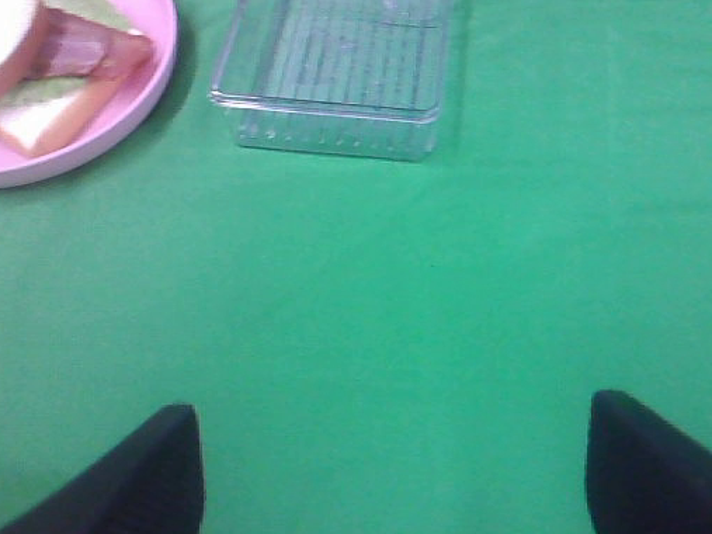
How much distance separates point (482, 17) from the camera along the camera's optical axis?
1.637 feet

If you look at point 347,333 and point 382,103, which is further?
point 382,103

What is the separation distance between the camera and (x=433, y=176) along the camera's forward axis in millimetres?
429

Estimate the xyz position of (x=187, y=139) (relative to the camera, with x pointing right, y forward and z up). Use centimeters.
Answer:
(-10.6, 44.7, 8.0)

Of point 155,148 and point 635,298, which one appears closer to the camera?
point 635,298

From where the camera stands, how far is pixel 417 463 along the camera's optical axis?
0.341 meters

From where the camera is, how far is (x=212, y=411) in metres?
0.358

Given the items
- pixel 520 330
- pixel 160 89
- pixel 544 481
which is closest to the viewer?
pixel 544 481

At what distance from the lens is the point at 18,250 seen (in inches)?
16.10

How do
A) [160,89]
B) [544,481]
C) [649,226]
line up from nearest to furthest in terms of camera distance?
[544,481] < [649,226] < [160,89]

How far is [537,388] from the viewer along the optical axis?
1.174 feet

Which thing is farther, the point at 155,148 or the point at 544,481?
the point at 155,148

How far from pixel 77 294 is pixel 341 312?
0.145m

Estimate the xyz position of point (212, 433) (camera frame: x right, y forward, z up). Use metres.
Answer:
(-0.071, 0.353, -0.082)

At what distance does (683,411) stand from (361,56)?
299 mm

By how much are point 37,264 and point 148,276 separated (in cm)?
6.3

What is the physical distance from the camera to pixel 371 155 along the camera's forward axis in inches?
17.04

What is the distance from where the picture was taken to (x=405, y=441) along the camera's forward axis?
34.6 centimetres

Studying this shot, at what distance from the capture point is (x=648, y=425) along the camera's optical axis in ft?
0.334

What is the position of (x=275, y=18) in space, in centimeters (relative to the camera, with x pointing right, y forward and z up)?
(-5.6, 50.1, 17.5)

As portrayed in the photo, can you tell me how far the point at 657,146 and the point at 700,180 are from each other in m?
0.033

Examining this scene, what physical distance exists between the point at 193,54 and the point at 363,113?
0.509 ft

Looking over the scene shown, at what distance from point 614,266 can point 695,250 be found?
4.9 centimetres
